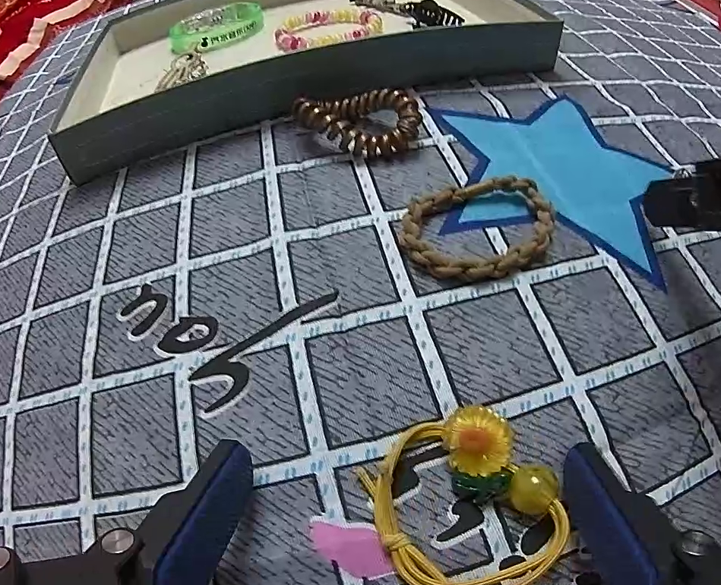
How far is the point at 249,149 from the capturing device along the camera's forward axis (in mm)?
215

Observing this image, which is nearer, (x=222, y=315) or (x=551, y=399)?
(x=551, y=399)

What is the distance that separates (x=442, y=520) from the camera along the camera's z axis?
110mm

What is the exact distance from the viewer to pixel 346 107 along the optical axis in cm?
21.4

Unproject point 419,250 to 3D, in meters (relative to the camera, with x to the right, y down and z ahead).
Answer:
(0.020, -0.015, 0.161)

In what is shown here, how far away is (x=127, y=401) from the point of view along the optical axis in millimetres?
139

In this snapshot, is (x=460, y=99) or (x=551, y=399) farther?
(x=460, y=99)

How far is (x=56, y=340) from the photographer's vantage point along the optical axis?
0.157 metres

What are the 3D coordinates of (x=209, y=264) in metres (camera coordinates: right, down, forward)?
(-0.058, -0.011, 0.172)

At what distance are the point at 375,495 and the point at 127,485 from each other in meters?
0.076

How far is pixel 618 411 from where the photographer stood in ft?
0.403

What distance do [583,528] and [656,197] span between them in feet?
0.423

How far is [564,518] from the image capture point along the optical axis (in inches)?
4.03

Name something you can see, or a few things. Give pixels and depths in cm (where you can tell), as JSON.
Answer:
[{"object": "grid-patterned tablecloth", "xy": [21, 334], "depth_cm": 16.1}, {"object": "yellow cord hair tie", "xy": [469, 516]}]

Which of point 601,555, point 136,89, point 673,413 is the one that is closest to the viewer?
point 601,555

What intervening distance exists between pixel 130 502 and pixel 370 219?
0.130 meters

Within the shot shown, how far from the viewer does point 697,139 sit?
0.208 meters

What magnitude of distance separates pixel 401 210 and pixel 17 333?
171 mm
